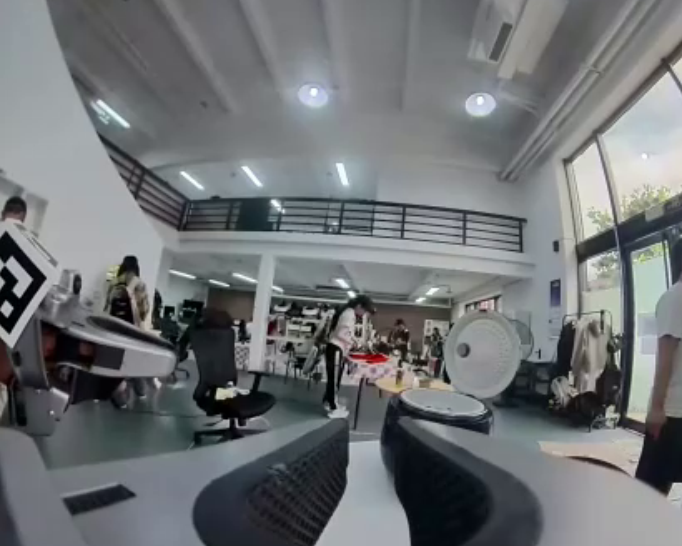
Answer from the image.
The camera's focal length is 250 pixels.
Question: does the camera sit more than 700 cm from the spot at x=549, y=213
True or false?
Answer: False

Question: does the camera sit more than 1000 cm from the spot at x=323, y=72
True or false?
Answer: False

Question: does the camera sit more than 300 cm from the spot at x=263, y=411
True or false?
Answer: False

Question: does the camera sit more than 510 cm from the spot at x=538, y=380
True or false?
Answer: False

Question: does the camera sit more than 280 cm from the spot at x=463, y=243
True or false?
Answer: True

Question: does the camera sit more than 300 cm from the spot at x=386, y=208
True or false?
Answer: True

